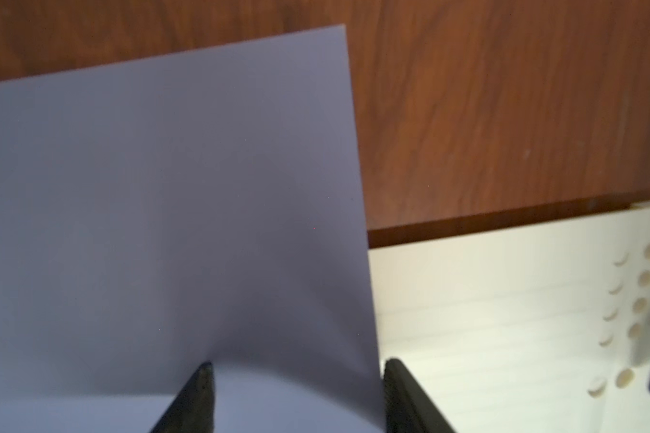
In the photo, the notebook located at column 106, row 225 is found to the left of the gripper.
In the end effector frame, the vertical misalignment between the approach axis and the notebook located at column 106, row 225 is 3.9 centimetres up.
From the lens, the notebook located at column 106, row 225 is about 8.9 centimetres away.
